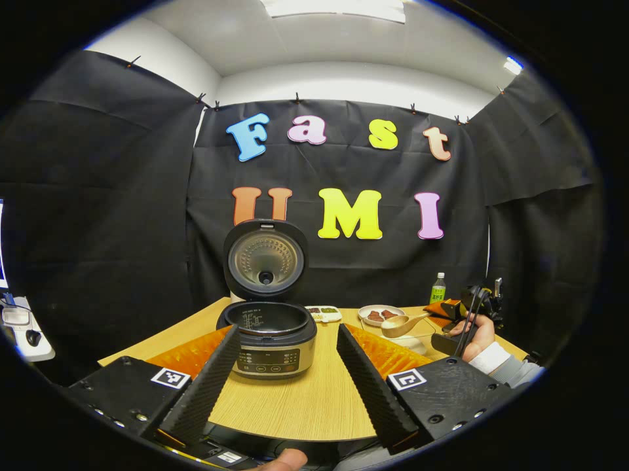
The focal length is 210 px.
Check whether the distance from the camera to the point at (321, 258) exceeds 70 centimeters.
yes
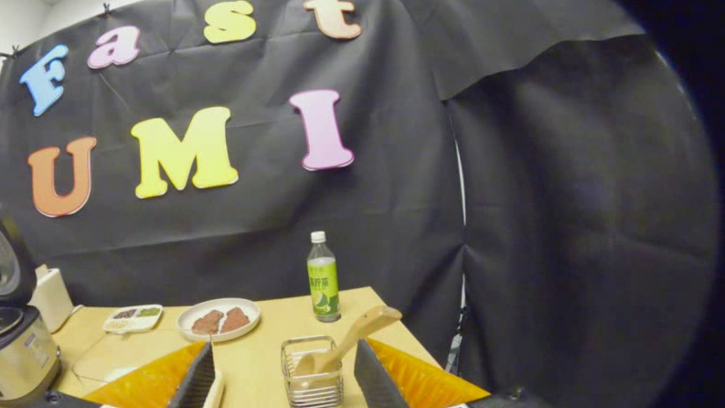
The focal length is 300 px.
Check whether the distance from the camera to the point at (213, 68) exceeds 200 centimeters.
no
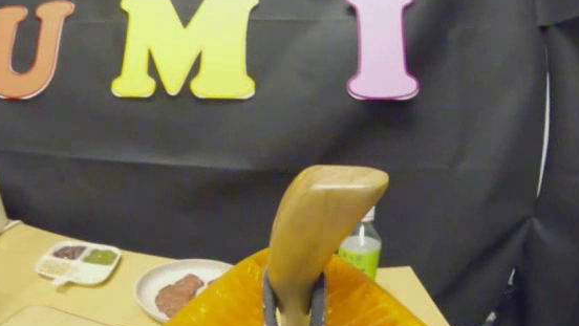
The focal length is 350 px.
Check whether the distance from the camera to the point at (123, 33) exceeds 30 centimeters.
yes
